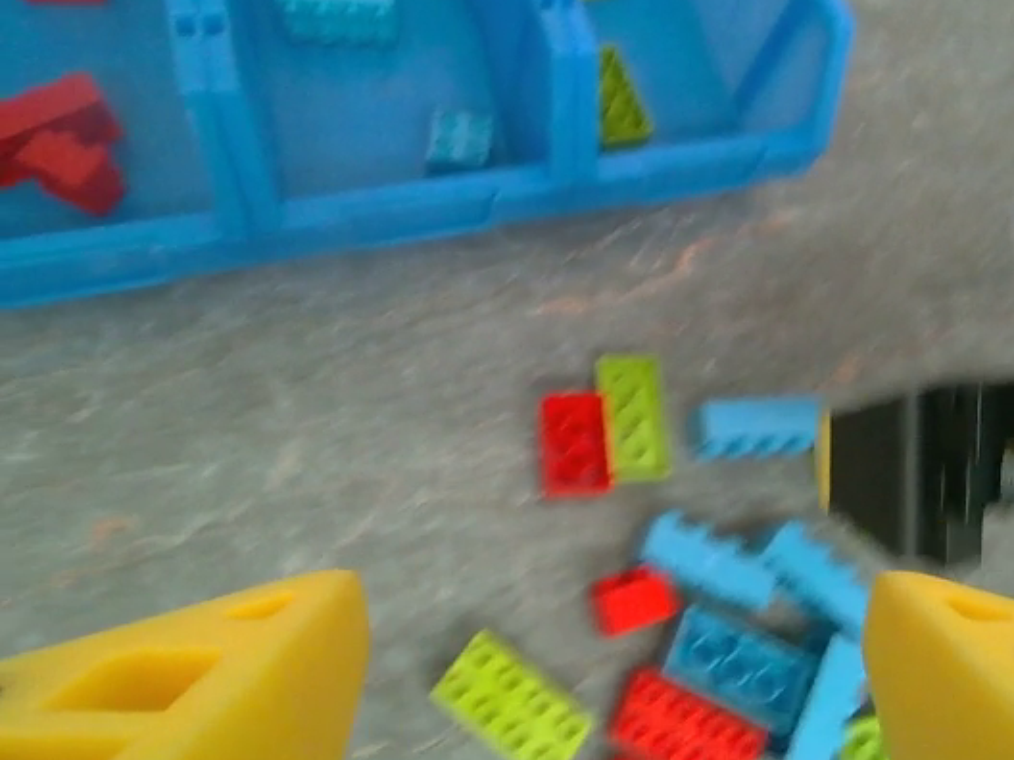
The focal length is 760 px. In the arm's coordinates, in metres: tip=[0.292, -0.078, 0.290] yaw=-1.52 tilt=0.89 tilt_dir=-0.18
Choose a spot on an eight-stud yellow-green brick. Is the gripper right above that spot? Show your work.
Eight-stud yellow-green brick: at (496, 697)
Going straight down, the gripper lands at: (462, 636)
Gap right in the image ≈ 0.015 m
Gap up in the image ≈ -0.025 m
Image right, in the arm's axes = (cos(yaw), sin(yaw)) = (cos(-1.52), sin(-1.52)) = (0.051, -0.999)
Image up, in the arm's axes = (-sin(yaw), cos(yaw)) = (0.999, 0.051)
Move = gap right · image right + gap up · image up = 0.015 · (0.051, -0.999) + (-0.025) · (0.999, 0.051) = (-0.024, -0.016) m
Goal = tip + move = (0.292, -0.078) + (-0.024, -0.016) = (0.268, -0.094) m
Length of the move = √((-0.024)² + (-0.016)²) = 0.029 m
Lined up (within 0.02 m)? 0.029 ≥ 0.02, so no
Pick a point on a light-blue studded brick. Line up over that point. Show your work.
Light-blue studded brick: at (711, 565)
Going straight down, the gripper lands at: (462, 636)
Gap right in the image ≈ 0.110 m
Gap up in the image ≈ 0.029 m
Image right, in the arm's axes = (cos(yaw), sin(yaw)) = (cos(-1.52), sin(-1.52)) = (0.051, -0.999)
Image up, in the arm's axes = (-sin(yaw), cos(yaw)) = (0.999, 0.051)
Move = gap right · image right + gap up · image up = 0.110 · (0.051, -0.999) + 0.029 · (0.999, 0.051) = (0.035, -0.108) m
Goal = tip + move = (0.292, -0.078) + (0.035, -0.108) = (0.327, -0.186) m
Length of the move = √(0.035² + (-0.108)²) = 0.114 m
Lined up to begin with (within 0.02 m)? 0.114 ≥ 0.02, so no
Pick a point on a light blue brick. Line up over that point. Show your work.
Light blue brick: at (726, 661)
Going straight down, the gripper lands at: (462, 636)
Gap right in the image ≈ 0.118 m
Gap up in the image ≈ -0.011 m
Image right, in the arm's axes = (cos(yaw), sin(yaw)) = (cos(-1.52), sin(-1.52)) = (0.051, -0.999)
Image up, in the arm's axes = (-sin(yaw), cos(yaw)) = (0.999, 0.051)
Move = gap right · image right + gap up · image up = 0.118 · (0.051, -0.999) + (-0.011) · (0.999, 0.051) = (-0.005, -0.118) m
Goal = tip + move = (0.292, -0.078) + (-0.005, -0.118) = (0.287, -0.196) m
Length of the move = √((-0.005)² + (-0.118)²) = 0.118 m
Lined up to begin with (within 0.02 m)? 0.118 ≥ 0.02, so no
